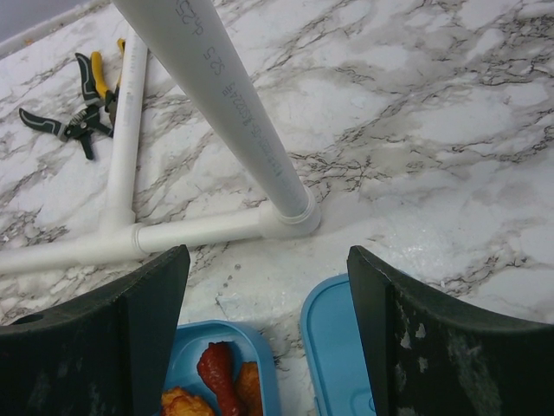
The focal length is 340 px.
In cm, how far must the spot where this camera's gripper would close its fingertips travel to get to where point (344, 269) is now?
14.8

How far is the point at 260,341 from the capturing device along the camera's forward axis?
0.26 m

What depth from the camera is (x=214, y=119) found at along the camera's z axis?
5.40 inches

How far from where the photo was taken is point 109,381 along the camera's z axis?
0.08 meters

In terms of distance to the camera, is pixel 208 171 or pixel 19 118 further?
pixel 19 118

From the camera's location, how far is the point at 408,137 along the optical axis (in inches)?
11.86

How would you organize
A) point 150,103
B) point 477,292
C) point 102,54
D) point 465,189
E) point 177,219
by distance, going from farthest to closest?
point 102,54 > point 150,103 > point 177,219 > point 465,189 > point 477,292

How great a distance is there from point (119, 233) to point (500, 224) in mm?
324

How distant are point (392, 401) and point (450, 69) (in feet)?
1.02

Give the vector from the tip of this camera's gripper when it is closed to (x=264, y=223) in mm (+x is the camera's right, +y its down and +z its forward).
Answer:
(-7, -9, 130)

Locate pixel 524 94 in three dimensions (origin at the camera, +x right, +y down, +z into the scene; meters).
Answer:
(0.208, -0.099, 0.286)

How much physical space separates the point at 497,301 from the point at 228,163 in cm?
25.8

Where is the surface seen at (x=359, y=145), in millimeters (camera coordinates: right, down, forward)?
(73, -60, 311)

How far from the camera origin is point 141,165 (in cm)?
37.4

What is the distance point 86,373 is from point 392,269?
8.9 cm

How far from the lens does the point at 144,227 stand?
1.035 ft

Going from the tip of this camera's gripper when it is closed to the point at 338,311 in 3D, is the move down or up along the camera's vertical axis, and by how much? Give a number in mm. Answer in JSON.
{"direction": "down", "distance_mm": 60}

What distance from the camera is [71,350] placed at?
6.8 cm

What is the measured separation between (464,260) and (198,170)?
0.26m

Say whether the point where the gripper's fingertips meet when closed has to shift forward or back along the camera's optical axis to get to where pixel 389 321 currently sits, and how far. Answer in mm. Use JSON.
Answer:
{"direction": "back", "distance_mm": 57}

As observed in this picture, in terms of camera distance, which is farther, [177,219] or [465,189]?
[177,219]

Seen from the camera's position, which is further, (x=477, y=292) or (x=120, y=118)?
(x=120, y=118)

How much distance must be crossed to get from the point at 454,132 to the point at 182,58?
26.1cm

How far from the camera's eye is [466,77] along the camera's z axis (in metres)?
0.30

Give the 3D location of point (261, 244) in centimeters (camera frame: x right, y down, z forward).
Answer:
(-1.6, 3.1, 30.7)

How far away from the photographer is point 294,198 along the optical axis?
0.745 feet

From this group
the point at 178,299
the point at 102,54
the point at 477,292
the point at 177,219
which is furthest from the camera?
the point at 102,54
